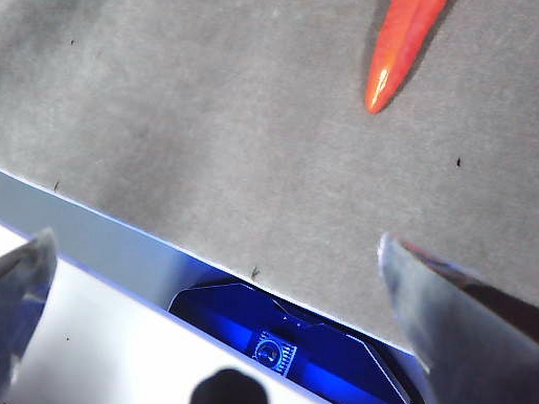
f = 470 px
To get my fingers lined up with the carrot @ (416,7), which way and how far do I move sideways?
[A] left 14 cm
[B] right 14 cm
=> [B]
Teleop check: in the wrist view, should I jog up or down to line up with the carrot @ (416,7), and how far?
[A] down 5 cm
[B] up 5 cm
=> [B]
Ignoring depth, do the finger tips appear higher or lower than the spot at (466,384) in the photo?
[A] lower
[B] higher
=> [B]
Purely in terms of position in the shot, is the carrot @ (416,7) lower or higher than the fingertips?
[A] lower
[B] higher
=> [B]
